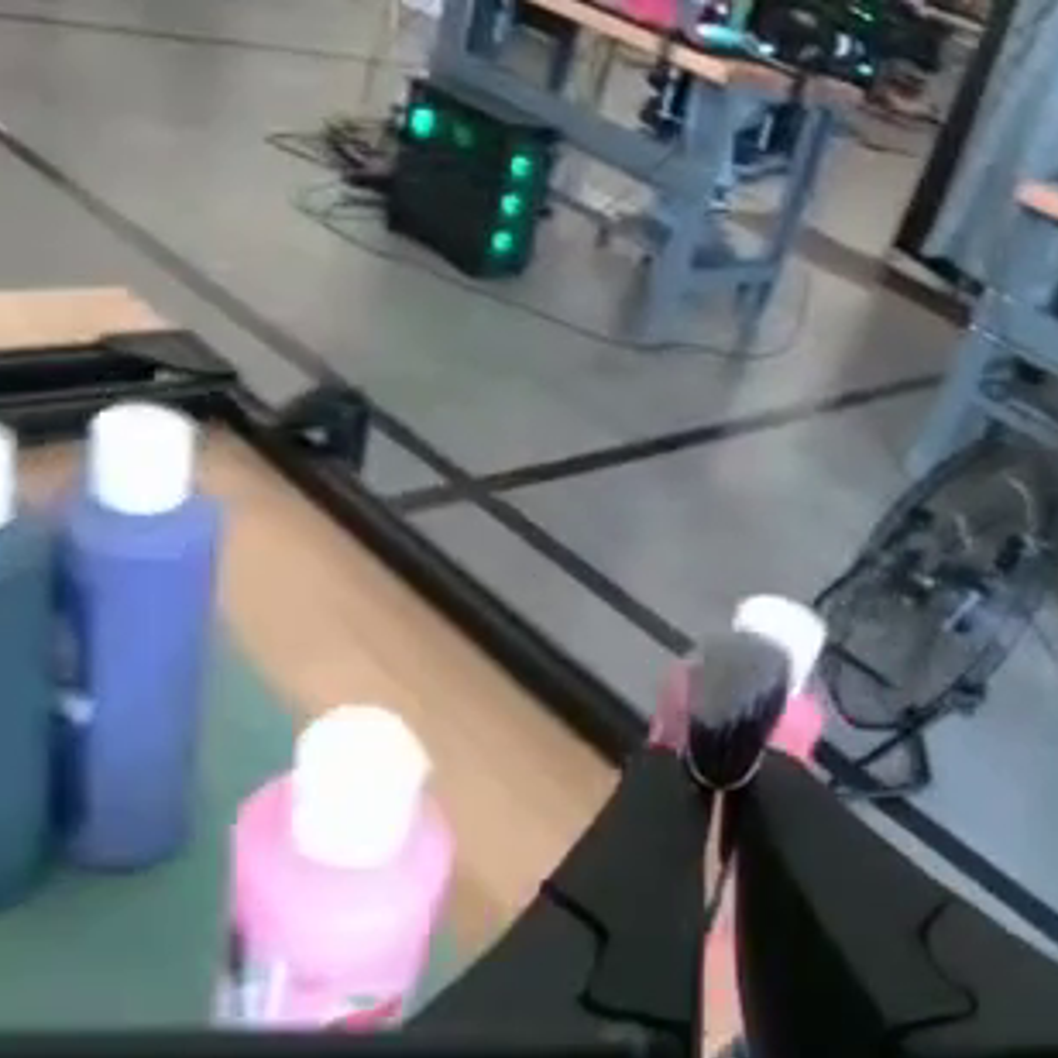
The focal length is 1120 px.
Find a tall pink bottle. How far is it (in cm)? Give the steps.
Pixel: (341, 839)
Opposite edges: (236, 861), (448, 877)
Apparent size = √((448 − 236)² + (877 − 861)²) = 213 px
Physical size ≈ 4.6 cm
Distance = focal length × physical size ÷ apparent size = 1120 × 4.6 ÷ 213 = 24.2 cm
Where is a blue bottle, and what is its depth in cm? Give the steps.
Pixel: (145, 527)
Opposite edges: (60, 631), (207, 643)
Apparent size = √((207 − 60)² + (643 − 631)²) = 147 px
Physical size ≈ 4.2 cm
Distance = focal length × physical size ÷ apparent size = 1120 × 4.2 ÷ 147 = 32.0 cm
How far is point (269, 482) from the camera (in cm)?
62.6
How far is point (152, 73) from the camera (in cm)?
433.3
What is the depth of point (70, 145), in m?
3.436
